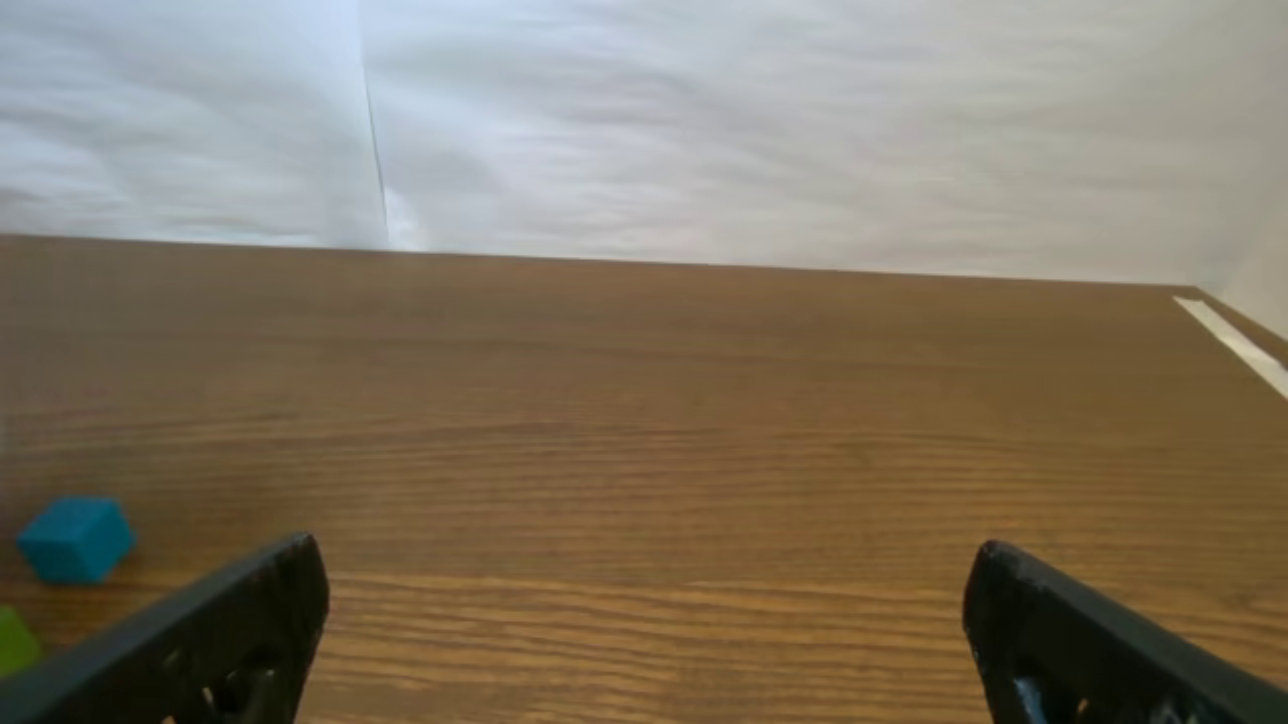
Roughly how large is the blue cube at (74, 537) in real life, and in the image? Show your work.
Physical span: about 4.0 cm
Opposite edges: (46, 509), (109, 571)
Apparent span = sqrt((109 - 46)^2 + (571 - 509)^2) = 88 px
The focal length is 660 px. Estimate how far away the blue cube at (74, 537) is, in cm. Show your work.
Depth = focal length * physical span / apparent span = 660 * 4.0 / 88 = 30.0 cm
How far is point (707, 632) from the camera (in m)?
0.293
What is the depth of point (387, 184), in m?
0.598
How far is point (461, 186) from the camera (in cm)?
59.9
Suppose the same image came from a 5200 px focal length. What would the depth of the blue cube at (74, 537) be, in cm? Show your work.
Depth = focal length * physical span / apparent span = 5200 * 4.0 / 88 = 236.4 cm
